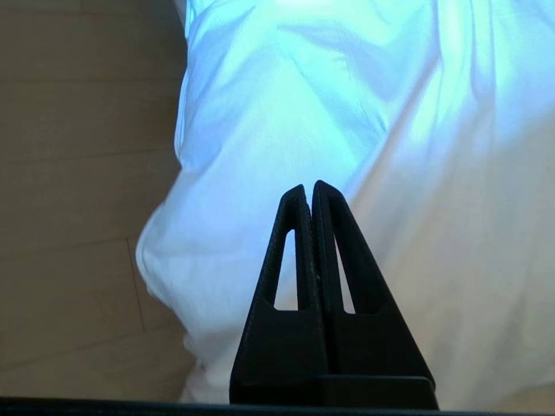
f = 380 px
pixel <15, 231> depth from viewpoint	27.9 in.
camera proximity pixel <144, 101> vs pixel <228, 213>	Pixel <228, 213>.
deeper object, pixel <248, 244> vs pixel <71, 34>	Pixel <71, 34>.
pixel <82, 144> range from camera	31.5 in.
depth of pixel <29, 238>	28.1 in.
